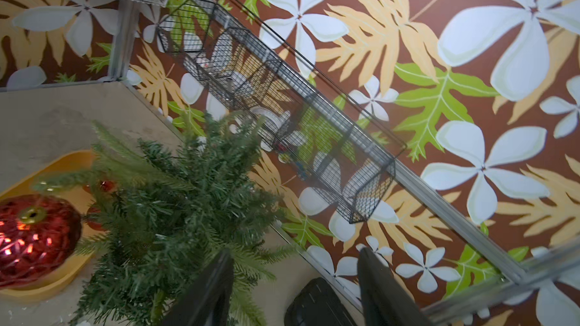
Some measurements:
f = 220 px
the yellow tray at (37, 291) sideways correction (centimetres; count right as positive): -36.0
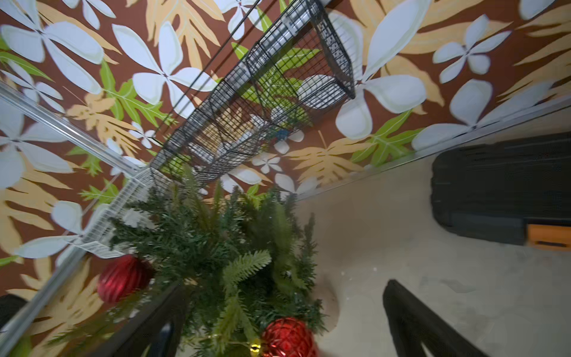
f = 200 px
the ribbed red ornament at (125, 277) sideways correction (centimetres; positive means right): -19.5
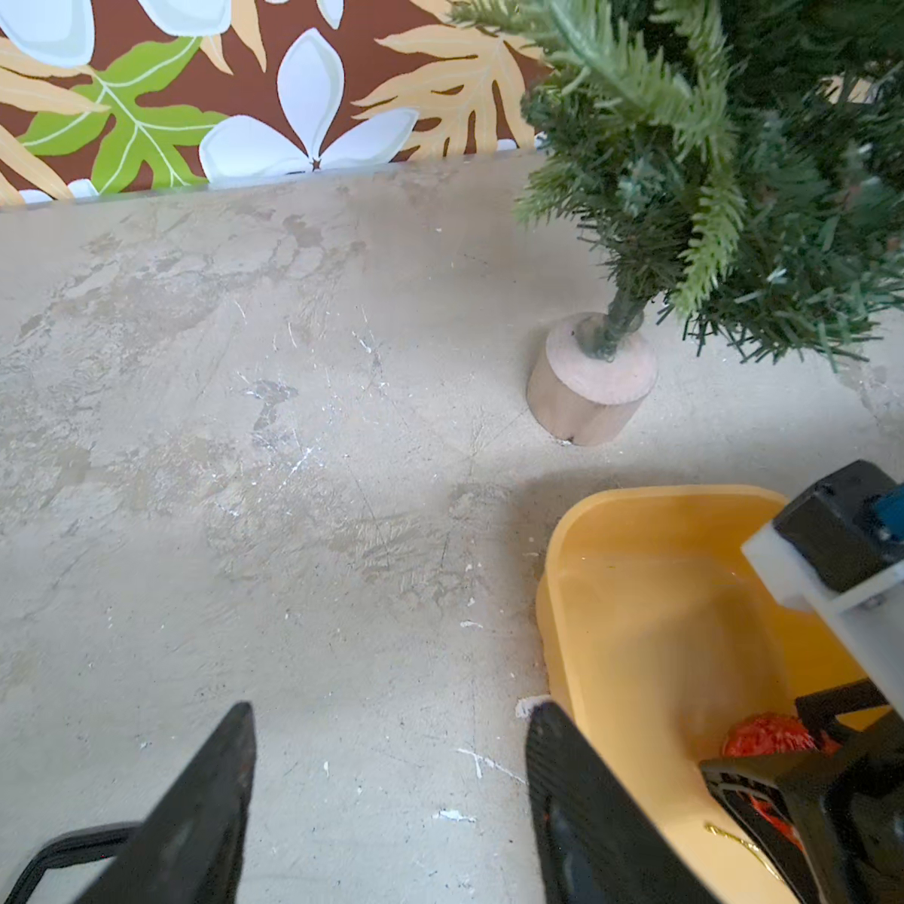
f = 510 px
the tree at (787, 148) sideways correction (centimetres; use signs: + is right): 12.0
